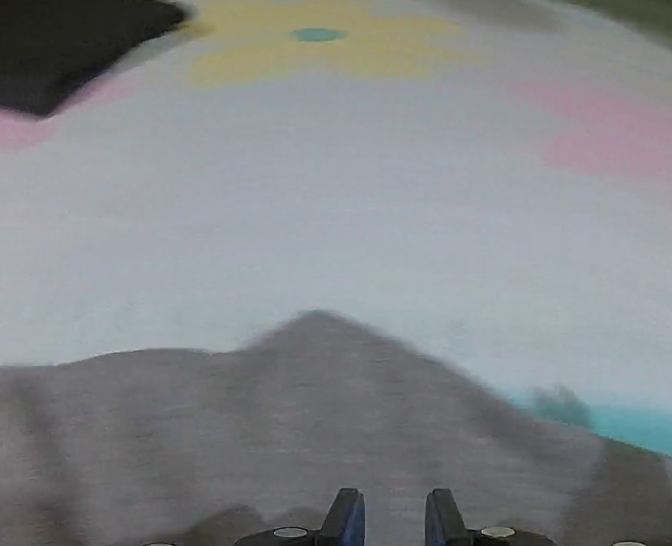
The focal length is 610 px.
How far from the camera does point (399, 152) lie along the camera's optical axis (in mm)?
391

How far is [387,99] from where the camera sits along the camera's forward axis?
45.4cm

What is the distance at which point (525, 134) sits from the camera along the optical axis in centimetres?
43.9

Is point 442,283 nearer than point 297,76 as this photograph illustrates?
Yes

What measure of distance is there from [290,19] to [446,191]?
0.327 metres

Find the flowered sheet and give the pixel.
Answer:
(323,215)

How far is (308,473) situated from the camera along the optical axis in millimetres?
192

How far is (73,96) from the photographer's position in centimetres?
42.3

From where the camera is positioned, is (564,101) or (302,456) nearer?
(302,456)

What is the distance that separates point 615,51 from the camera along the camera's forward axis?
659 millimetres

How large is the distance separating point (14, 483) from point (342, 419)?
0.389ft

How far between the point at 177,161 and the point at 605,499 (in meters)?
0.296

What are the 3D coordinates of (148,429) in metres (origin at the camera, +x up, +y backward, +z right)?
(-0.052, -0.197, -0.066)

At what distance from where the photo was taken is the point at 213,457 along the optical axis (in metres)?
0.192

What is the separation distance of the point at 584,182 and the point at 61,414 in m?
0.354

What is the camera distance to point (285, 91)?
17.54 inches

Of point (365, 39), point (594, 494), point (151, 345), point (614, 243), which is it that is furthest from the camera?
point (365, 39)

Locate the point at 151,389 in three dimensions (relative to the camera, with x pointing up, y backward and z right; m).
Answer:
(-0.040, -0.209, -0.067)
